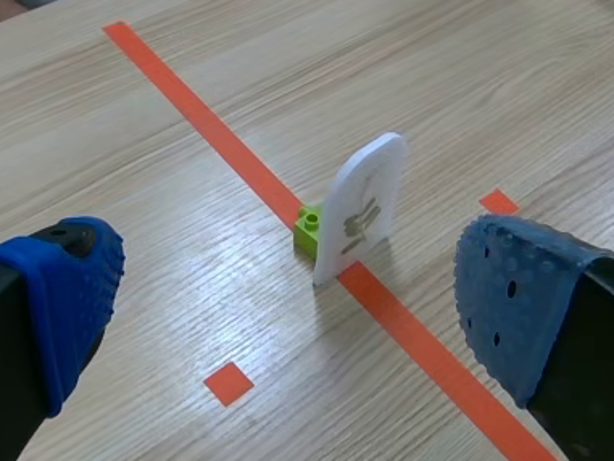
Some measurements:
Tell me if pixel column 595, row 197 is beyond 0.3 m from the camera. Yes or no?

yes

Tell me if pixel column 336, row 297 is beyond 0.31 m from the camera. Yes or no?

yes

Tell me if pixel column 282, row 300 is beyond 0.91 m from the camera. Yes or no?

no

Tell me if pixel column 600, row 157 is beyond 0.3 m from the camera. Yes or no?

yes

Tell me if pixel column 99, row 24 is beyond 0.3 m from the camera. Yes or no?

yes

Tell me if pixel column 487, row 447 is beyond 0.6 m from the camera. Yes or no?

no

